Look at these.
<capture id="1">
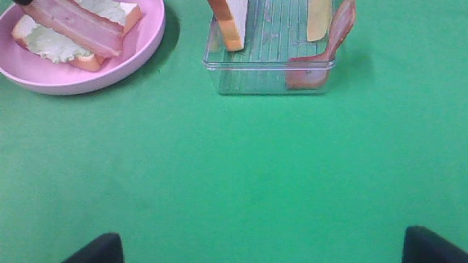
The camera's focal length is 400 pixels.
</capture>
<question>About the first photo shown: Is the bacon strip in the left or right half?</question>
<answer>left</answer>
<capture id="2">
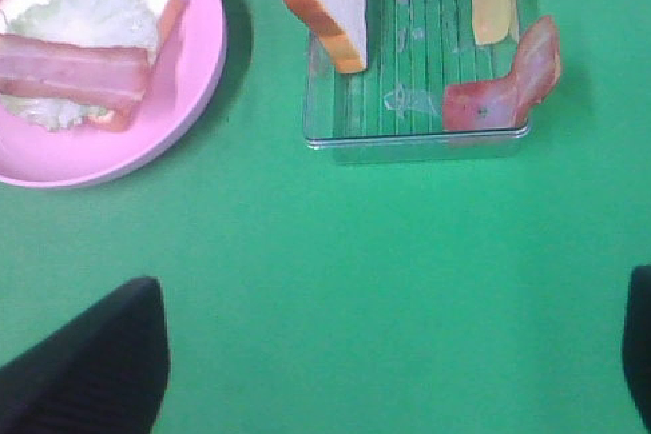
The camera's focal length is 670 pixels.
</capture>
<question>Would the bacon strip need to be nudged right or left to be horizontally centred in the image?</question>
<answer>right</answer>
